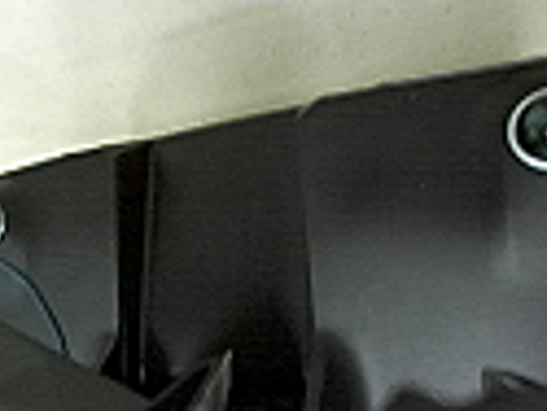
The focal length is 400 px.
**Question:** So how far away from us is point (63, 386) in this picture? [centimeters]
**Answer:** 17.3 cm

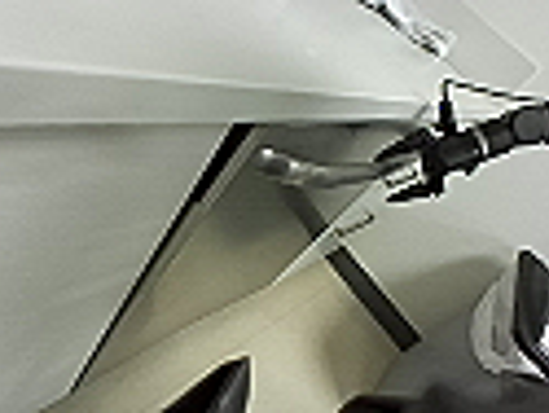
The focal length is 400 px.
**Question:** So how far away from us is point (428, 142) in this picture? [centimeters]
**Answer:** 62.8 cm

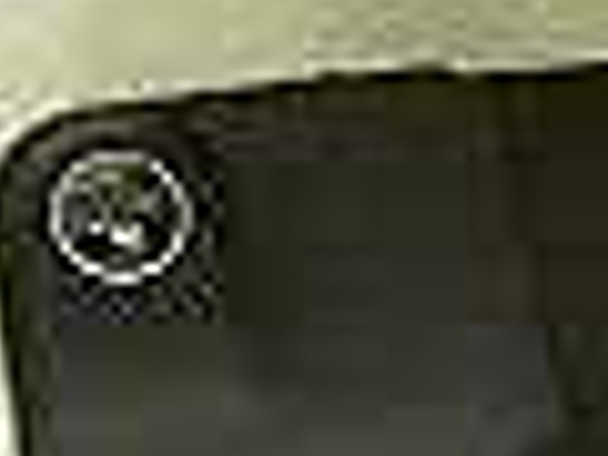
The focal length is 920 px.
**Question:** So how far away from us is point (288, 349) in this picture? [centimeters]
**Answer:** 40.0 cm

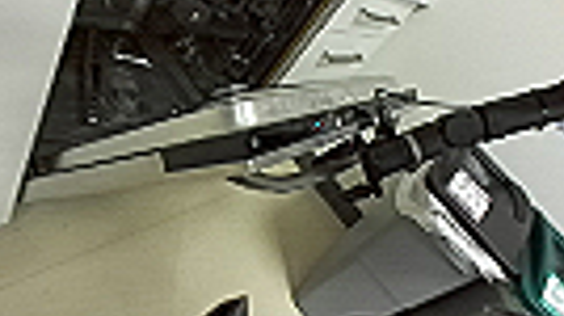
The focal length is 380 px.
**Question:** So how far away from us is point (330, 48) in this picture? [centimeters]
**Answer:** 124.0 cm

